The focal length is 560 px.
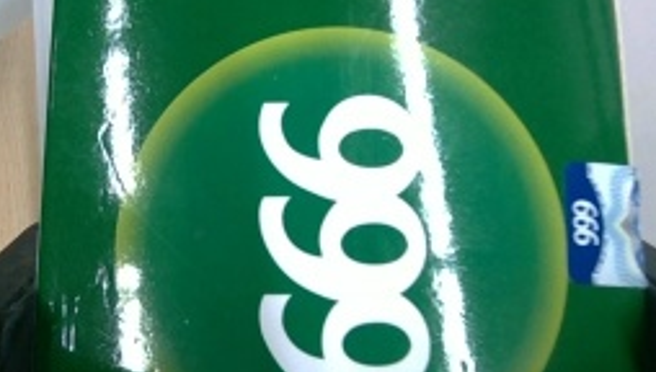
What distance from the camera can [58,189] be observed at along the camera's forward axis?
67mm

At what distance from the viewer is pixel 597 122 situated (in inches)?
2.96

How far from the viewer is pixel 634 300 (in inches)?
2.91

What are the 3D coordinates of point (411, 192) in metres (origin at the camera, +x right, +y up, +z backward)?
(0.010, -0.001, -0.071)

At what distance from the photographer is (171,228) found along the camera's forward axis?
0.220ft

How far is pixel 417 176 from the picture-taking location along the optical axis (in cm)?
7.1

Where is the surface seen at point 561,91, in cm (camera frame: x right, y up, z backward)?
(2.9, 1.2, -7.5)

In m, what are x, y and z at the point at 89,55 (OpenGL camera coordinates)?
(-0.030, 0.017, -0.069)

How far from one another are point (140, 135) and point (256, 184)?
0.016 m

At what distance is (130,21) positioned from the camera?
2.73 inches

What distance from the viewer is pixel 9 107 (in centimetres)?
20.3

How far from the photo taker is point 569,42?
0.248ft

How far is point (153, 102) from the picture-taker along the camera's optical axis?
0.069 metres

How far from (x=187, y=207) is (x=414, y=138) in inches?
1.16

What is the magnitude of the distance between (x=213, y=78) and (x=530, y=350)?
0.051m

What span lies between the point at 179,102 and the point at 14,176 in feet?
0.542

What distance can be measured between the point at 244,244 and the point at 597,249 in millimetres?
44
